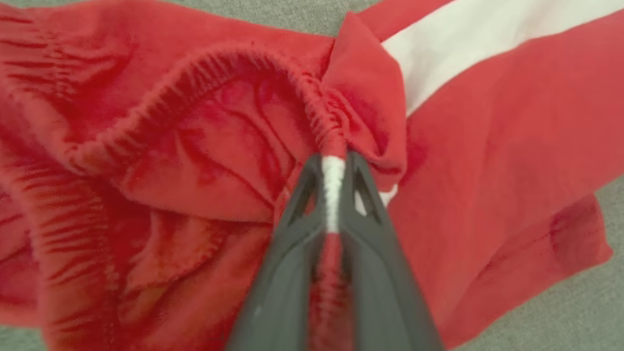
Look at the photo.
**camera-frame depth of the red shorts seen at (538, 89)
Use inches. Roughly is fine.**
5 inches

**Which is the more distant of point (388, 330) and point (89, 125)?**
point (89, 125)

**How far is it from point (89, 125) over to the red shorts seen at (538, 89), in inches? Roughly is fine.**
5 inches

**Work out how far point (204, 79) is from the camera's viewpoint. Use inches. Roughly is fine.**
5 inches

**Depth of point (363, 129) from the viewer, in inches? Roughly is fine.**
4 inches

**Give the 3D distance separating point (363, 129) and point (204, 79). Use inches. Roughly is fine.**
2 inches

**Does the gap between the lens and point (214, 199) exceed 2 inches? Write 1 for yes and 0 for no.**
1

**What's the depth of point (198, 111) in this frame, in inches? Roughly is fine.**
5 inches

